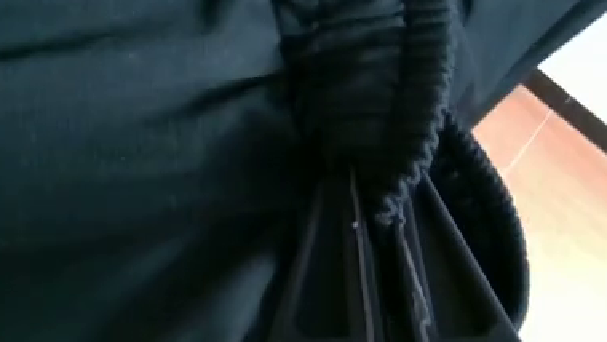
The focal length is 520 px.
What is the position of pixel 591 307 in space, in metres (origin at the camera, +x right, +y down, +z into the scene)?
(0.733, 0.347, 1.273)

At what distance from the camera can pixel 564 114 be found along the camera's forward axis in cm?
144.0

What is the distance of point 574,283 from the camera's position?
129.4 cm

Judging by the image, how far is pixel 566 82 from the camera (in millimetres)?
1379

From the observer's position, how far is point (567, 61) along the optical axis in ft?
4.382

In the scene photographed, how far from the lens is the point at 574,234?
134.3 cm

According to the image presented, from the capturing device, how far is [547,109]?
1.478 metres

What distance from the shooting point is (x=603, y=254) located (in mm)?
1325

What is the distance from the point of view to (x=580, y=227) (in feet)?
4.432

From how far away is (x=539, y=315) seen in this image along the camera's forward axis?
4.104 ft
